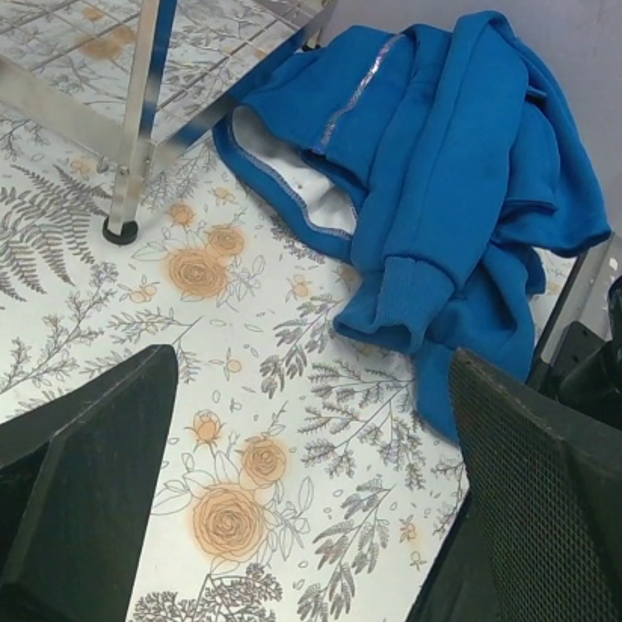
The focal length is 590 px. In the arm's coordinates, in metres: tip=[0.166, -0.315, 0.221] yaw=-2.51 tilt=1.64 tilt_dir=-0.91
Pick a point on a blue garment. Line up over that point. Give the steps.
Blue garment: at (449, 132)
Where the gripper would land: (152, 593)
Offset right in the image ≈ 0.159 m
Offset up in the image ≈ 0.345 m
Image right, in the arm's axes = (cos(yaw), sin(yaw)) = (cos(-2.51), sin(-2.51)) = (-0.807, -0.590)
Image up, in the arm's axes = (-sin(yaw), cos(yaw)) = (0.590, -0.807)
Move = offset right * image right + offset up * image up = 0.159 * (-0.807, -0.590) + 0.345 * (0.590, -0.807) = (0.075, -0.372) m
Goal = tip + move = (0.166, -0.315) + (0.075, -0.372) = (0.241, -0.687) m
Distance to move = sqrt(0.075^2 + (-0.372)^2) = 0.379 m
Lined up before the move (within 0.02 m)? 0.379 >= 0.02, so no
